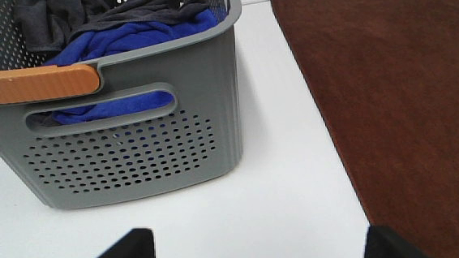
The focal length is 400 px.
In image space from the wrist cam, does the gripper go up or down toward the orange-trimmed handle seen at 49,82? Format: JSON Answer: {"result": "up"}
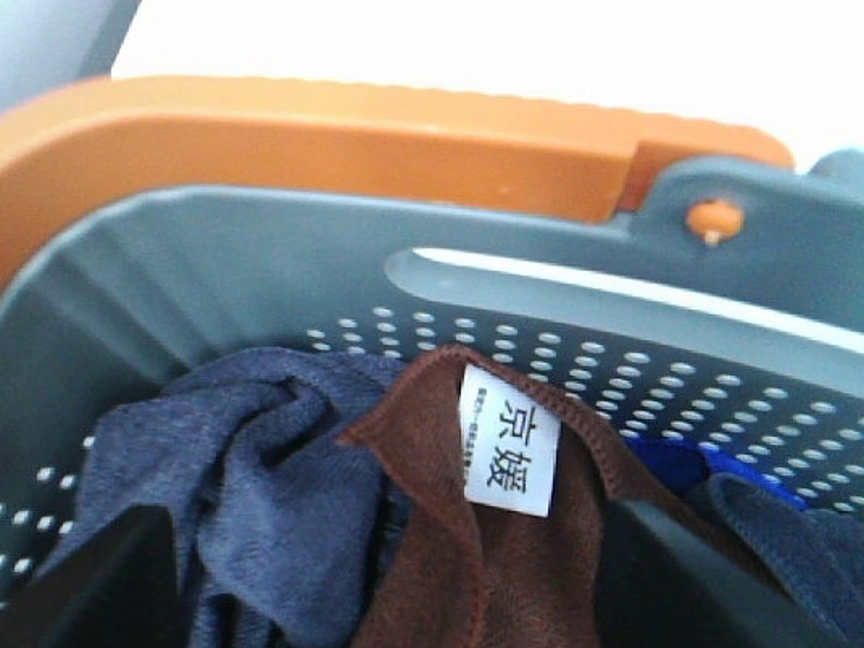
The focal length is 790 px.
In image space from the wrist cam, does the gripper go up or down toward the perforated grey basket seen at 242,274? Format: JSON Answer: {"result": "up"}
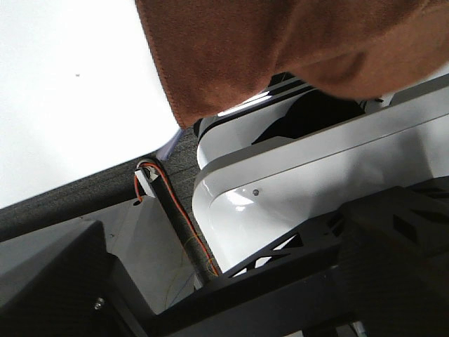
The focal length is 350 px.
In image space from the wrist cam, does the gripper go up or down toward the cloth seen at 266,49? Format: JSON Answer: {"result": "up"}
